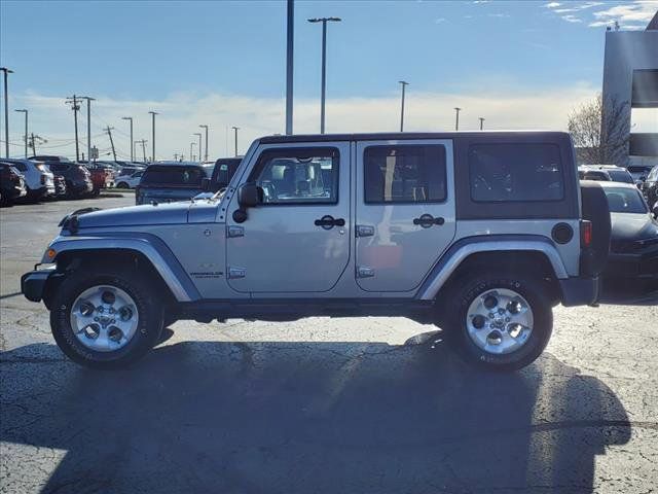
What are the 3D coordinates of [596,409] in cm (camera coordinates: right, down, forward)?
(185, 112, 479)

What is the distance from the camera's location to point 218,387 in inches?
208

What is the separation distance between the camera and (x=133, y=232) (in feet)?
18.7

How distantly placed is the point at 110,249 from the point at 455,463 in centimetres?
327

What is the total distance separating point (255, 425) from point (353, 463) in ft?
2.74

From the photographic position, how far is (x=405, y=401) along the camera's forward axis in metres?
4.96

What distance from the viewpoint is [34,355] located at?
616 cm

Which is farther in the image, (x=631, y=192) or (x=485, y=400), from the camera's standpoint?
(x=631, y=192)

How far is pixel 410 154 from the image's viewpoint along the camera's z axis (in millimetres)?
5691

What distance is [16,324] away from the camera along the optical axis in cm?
734

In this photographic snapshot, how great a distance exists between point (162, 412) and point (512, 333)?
9.32 ft

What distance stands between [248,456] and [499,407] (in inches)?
72.8

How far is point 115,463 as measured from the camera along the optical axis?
3947 millimetres

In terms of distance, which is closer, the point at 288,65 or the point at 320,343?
the point at 320,343

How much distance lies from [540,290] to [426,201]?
1.19m

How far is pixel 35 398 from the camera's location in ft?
16.5

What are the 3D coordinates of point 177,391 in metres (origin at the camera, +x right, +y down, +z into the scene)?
(-1.13, 1.08, 5.20)

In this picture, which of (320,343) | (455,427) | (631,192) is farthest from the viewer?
(631,192)

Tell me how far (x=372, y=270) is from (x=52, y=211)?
1934 cm

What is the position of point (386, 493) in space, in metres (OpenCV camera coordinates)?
(0.29, 1.27, 3.58)

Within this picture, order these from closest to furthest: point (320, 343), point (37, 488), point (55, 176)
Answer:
point (37, 488) → point (320, 343) → point (55, 176)

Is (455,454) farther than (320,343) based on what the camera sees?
No

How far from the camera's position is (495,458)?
3992mm
